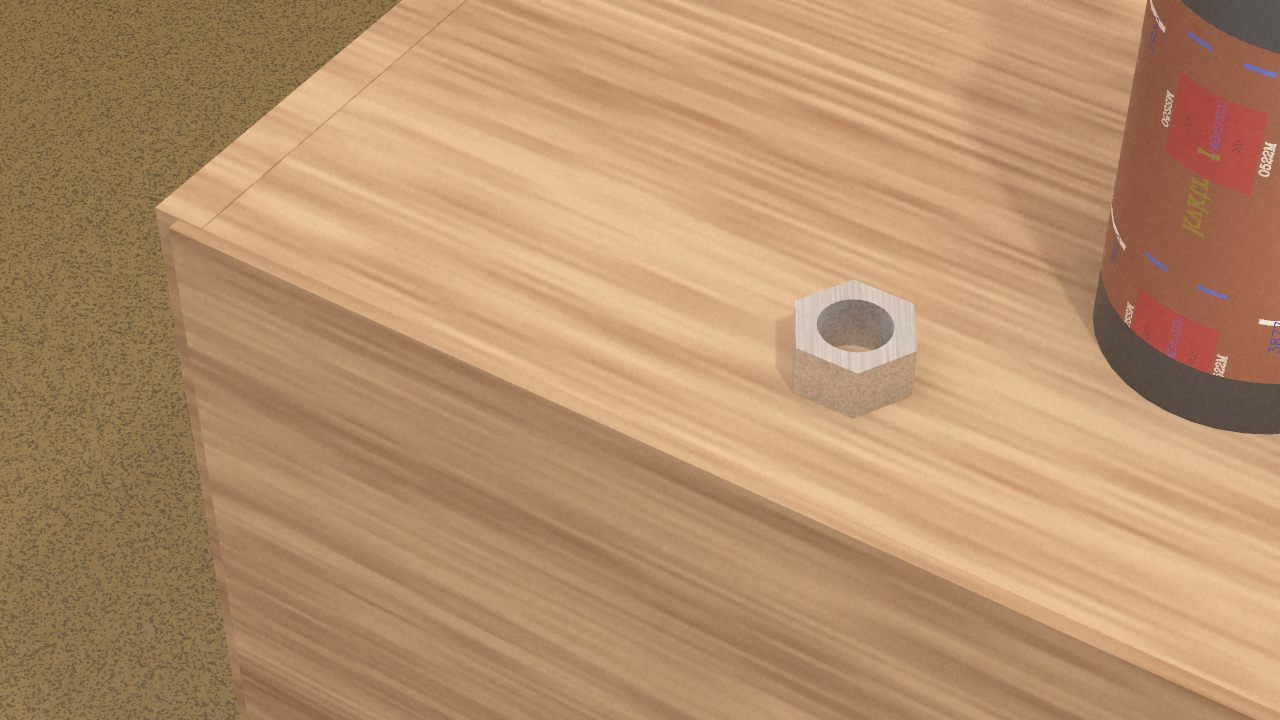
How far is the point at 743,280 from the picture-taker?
0.57m

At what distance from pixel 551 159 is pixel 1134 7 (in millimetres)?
160

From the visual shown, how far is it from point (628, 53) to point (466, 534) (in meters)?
0.13

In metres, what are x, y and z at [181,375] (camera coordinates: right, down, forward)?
(-0.234, 0.008, 1.297)

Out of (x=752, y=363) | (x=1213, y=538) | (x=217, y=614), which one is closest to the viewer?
(x=1213, y=538)

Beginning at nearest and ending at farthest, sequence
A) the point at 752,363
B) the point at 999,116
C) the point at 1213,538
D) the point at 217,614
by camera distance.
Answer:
1. the point at 1213,538
2. the point at 752,363
3. the point at 999,116
4. the point at 217,614

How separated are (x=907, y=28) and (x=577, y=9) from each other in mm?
84

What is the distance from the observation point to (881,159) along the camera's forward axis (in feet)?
1.98

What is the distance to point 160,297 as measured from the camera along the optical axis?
1.34 m

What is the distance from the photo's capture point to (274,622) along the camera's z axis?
2.193 ft

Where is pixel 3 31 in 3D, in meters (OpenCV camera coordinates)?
(-0.378, -0.195, 1.508)

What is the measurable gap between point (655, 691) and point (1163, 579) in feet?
0.44

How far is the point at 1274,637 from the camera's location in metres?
0.50

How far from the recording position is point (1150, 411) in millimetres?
543

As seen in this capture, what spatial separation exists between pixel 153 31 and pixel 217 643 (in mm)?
481

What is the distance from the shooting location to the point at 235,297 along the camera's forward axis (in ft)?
1.93

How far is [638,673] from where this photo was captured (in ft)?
1.93

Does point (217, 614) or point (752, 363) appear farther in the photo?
point (217, 614)

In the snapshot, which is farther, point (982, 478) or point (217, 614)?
point (217, 614)

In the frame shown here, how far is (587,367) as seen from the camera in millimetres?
552

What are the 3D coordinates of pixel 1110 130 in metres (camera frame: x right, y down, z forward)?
(0.114, -0.055, 0.613)

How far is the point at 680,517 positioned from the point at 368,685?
0.15 metres
